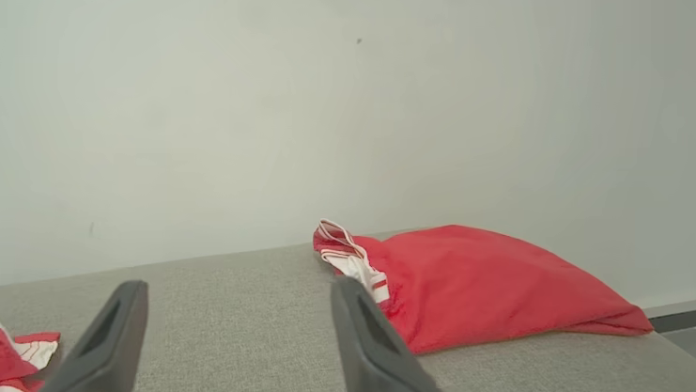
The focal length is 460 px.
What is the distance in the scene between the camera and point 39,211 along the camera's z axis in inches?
22.78

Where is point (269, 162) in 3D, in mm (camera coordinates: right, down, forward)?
(-110, -48, 660)

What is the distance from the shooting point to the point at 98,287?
409 millimetres

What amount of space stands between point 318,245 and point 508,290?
0.598 feet

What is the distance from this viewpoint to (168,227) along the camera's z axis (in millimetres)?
638

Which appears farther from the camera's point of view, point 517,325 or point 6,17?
point 6,17

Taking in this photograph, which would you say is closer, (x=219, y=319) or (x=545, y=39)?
(x=219, y=319)

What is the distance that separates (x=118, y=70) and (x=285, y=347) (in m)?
0.445

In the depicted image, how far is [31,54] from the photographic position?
1.769 ft

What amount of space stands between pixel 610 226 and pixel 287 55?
605mm

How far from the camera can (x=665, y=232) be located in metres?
0.892

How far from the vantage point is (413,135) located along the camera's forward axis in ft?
2.342

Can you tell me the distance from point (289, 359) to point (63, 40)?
1.634 feet

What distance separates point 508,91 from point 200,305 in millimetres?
555

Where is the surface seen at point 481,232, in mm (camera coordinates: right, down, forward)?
(133, 39, 497)

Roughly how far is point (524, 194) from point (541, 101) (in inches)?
5.40

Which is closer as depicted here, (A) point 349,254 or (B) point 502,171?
(A) point 349,254

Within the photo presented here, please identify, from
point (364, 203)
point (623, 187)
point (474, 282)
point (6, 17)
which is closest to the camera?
point (474, 282)

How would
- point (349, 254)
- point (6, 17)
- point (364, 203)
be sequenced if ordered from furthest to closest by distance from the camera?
point (364, 203) → point (6, 17) → point (349, 254)

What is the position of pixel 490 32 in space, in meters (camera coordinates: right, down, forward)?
(0.186, -0.214, 0.707)

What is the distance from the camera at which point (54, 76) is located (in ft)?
1.812

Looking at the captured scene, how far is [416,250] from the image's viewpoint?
42.2cm

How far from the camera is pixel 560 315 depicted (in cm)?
36.0
